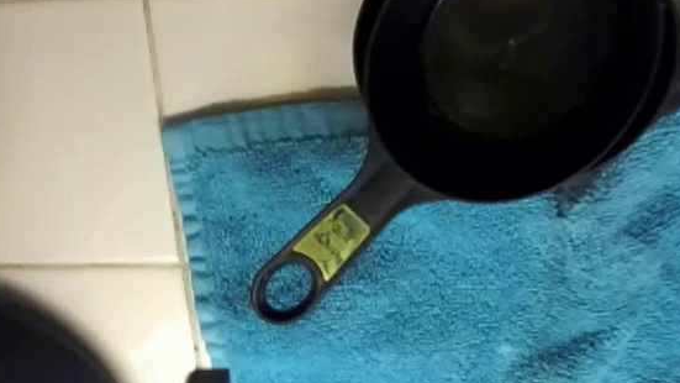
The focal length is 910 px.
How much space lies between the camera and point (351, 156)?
35.2cm

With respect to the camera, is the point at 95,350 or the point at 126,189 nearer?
the point at 126,189

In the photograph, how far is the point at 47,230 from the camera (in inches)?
15.31

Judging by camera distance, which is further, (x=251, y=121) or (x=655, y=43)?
(x=251, y=121)

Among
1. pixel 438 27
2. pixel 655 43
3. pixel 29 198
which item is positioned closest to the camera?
pixel 655 43

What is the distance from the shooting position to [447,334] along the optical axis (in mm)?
376

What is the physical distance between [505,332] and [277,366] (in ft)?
0.32

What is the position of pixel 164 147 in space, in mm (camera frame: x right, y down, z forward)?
(-71, -17, 366)

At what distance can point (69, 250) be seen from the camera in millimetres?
391

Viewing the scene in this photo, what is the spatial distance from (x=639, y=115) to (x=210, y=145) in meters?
0.16

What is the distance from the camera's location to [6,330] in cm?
39.2

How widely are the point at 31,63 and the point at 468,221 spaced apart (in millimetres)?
185

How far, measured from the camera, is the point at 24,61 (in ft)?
1.20

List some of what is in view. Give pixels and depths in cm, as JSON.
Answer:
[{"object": "blue towel", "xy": [562, 353], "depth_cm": 36.2}]

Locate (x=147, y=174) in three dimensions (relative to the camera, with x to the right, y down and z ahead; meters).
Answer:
(-0.080, -0.007, 0.373)

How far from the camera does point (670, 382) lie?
0.37 m

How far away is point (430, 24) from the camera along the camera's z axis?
32.2 centimetres

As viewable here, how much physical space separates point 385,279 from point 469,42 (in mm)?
103
